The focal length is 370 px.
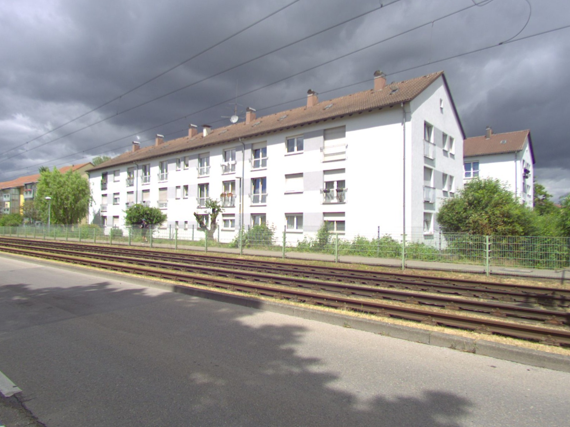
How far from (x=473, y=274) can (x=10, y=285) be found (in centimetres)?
1247

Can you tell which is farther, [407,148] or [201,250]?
[407,148]

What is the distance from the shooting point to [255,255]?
16.5 metres

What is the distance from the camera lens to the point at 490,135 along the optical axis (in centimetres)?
5132

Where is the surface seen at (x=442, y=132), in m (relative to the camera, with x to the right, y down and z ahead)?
(10.69, -5.39, 25.97)

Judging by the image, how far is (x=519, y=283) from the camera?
33.4ft

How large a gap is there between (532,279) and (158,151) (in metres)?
39.0

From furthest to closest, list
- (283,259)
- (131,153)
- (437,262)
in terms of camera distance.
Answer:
1. (131,153)
2. (283,259)
3. (437,262)

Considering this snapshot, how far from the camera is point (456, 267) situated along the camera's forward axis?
12402 millimetres

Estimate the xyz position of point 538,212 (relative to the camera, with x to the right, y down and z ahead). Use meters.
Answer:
(10.20, -0.06, 15.64)

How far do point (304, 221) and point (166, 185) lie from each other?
697 inches

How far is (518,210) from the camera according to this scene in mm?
13791

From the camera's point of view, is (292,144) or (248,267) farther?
(292,144)

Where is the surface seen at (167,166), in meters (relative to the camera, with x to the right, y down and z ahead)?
(-12.93, -5.03, 39.56)

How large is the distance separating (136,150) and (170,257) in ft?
123

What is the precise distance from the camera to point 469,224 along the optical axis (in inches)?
570

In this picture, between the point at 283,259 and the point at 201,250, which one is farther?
the point at 201,250

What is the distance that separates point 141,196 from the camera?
40.0 meters

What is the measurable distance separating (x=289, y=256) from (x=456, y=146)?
1886cm

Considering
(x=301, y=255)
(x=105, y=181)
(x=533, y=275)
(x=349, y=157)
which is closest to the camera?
(x=533, y=275)

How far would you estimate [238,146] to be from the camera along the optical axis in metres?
30.3

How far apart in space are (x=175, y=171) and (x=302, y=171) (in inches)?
618

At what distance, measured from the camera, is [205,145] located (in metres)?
32.4
